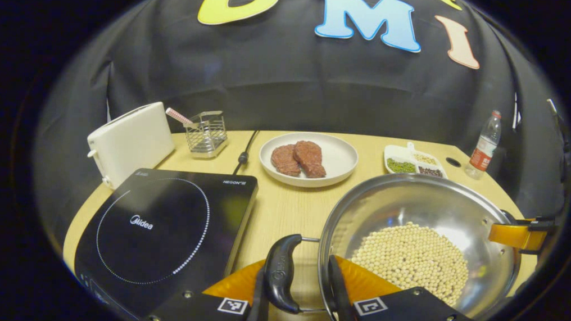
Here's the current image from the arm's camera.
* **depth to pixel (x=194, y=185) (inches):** 10
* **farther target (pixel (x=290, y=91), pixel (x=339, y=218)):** pixel (x=290, y=91)
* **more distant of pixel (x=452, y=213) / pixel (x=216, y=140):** pixel (x=216, y=140)
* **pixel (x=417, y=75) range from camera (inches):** 18
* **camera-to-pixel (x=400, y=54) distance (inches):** 17
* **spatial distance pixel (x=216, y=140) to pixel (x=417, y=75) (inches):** 28
